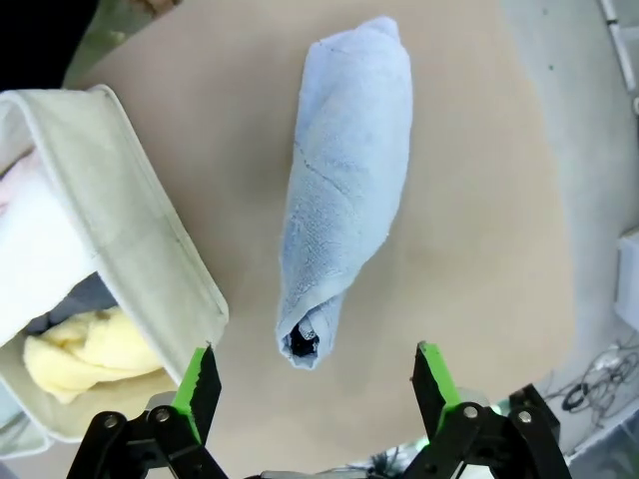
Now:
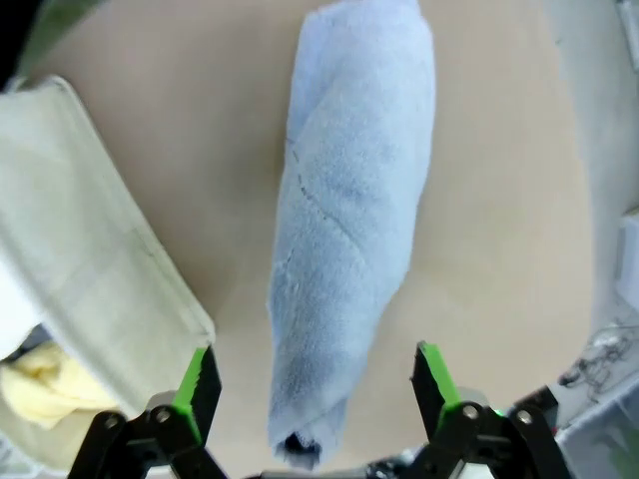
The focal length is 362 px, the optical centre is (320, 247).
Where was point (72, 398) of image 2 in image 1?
[96, 366]
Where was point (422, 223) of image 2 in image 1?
[409, 216]
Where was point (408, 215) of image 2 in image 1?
[386, 184]
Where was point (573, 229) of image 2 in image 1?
[548, 224]
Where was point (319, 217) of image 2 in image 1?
[319, 179]
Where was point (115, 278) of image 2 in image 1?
[150, 247]
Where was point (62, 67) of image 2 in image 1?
[108, 78]
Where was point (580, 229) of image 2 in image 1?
[555, 224]
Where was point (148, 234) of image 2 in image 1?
[176, 221]
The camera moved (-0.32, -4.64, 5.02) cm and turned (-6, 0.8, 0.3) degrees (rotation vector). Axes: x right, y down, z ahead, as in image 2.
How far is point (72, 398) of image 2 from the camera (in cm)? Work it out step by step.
Same point in image 1: (96, 366)
Lens distortion: too large to triangulate
Estimated depth ≈ 24.1 cm
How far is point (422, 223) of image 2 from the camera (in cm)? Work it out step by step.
Same point in image 1: (409, 216)
Lens distortion: small
Corrected for the turn = (409, 216) rotated by (6, -0.8, -0.3) degrees = (405, 177)
Parallax in y = 177 − 223 = -46 px
Pixels from centre = 177 − 247 = -70 px
Depth = (focal length × move down − pixels from centre × move ahead) ÷ parallax = (362 × (-4.64) − (-70) × 5.02) ÷ (-46) = (-1679.68 − (-351.4)) ÷ (-46) = -1328.28 ÷ (-46) = 28.9 cm
